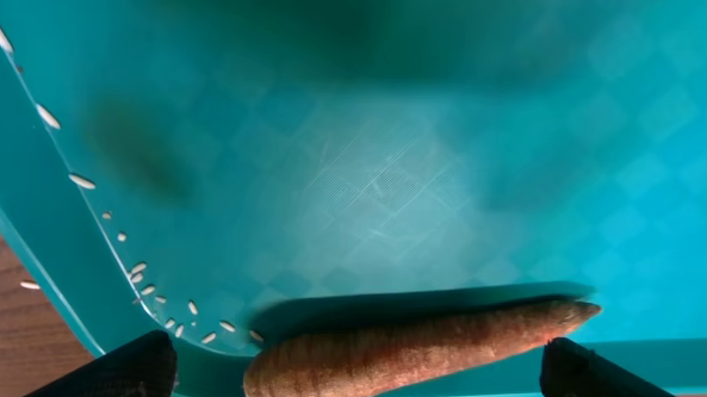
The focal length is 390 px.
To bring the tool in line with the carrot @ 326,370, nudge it left.
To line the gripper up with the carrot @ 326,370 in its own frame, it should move 1 centimetre left and 3 centimetres down.
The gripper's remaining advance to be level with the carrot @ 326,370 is 2 centimetres.
